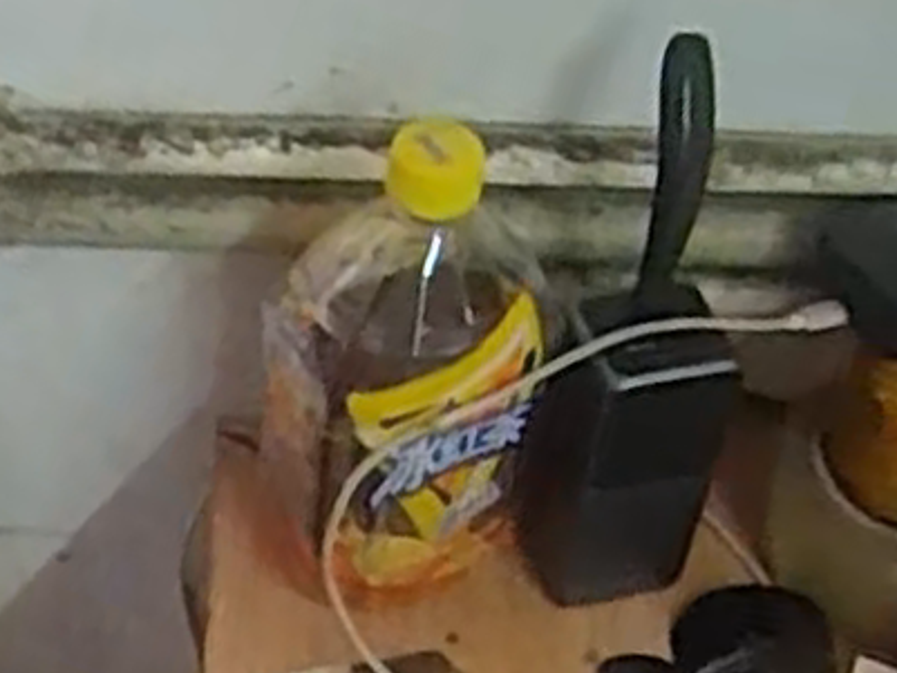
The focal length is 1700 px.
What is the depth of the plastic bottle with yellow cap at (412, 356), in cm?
60.1
